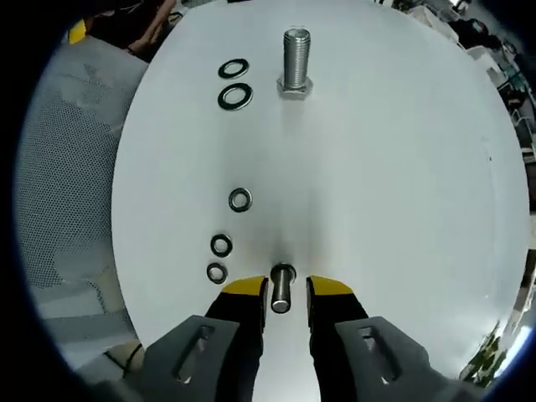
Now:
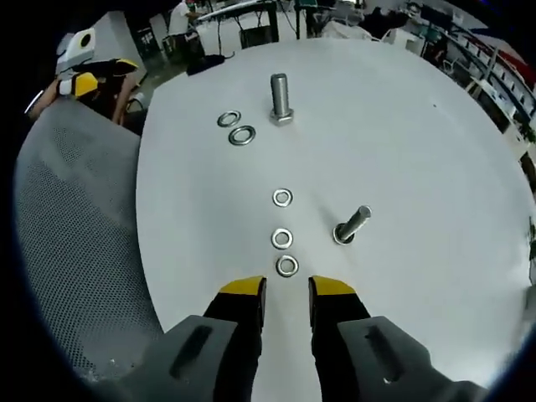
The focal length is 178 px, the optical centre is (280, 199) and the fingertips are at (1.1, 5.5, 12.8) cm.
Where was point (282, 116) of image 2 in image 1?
[291, 88]
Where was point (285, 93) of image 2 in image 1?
[303, 59]
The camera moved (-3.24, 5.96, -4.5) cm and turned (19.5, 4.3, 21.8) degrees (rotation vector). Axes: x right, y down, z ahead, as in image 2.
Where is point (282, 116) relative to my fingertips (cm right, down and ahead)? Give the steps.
Match in image 1: (291, 88)
Lens distortion: too large to triangulate
Depth by eye ≈ 20.8 cm
Right of the camera ≈ 0.3 cm
Down from the camera ≈ -10.5 cm
From the fingertips = (right, down, depth) - fingertips = (0.3, -10.5, 20.8) - (1.1, 5.5, 12.8) = (-0.8, -16.0, 8.0) cm
Between the fingers? no
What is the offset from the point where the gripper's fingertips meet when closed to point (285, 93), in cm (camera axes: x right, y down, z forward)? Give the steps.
Match in image 1: (303, 59)
Lens distortion: too large to triangulate
Depth by eye ≈ 18.0 cm
Right of the camera ≈ 0.6 cm
Down from the camera ≈ -12.3 cm
From the fingertips = (right, down, depth) - fingertips = (0.6, -12.3, 18.0) - (1.1, 5.5, 12.8) = (-0.5, -17.8, 5.2) cm
Between the fingers? no
